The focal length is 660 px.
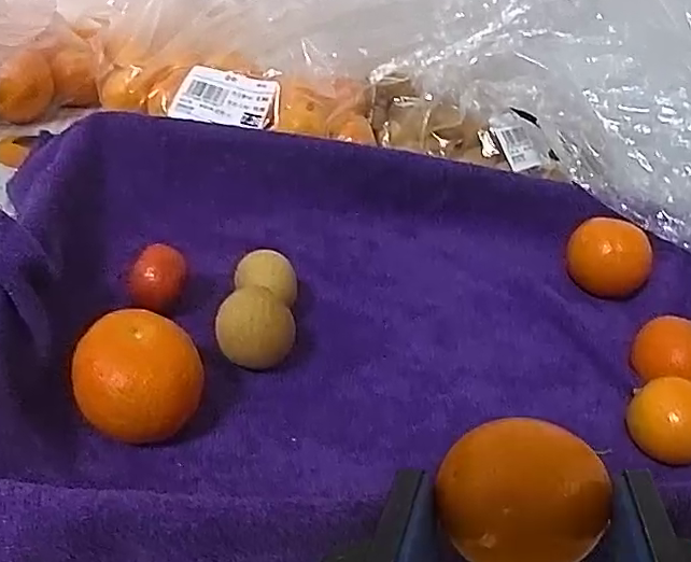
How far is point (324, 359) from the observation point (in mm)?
238

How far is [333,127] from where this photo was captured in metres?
0.37

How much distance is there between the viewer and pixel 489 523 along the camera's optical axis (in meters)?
0.11

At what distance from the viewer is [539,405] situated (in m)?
0.24

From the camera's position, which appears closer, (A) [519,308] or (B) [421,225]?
(A) [519,308]

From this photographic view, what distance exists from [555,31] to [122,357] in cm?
32.3

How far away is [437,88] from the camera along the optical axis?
1.271ft

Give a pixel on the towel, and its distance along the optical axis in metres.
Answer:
[425,262], 0.308 metres

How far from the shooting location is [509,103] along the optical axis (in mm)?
371

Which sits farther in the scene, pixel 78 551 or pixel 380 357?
pixel 380 357

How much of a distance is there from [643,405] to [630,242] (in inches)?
4.25

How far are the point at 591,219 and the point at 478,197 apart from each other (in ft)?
0.21

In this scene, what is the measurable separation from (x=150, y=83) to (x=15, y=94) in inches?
3.24

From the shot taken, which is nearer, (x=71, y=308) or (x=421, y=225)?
(x=71, y=308)

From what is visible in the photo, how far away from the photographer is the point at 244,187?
30.6 centimetres

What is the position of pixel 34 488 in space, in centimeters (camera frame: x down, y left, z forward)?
(4.3, 7.2, 13.2)

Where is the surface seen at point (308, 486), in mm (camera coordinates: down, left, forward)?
(60, 13, 190)

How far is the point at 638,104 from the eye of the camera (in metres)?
0.37
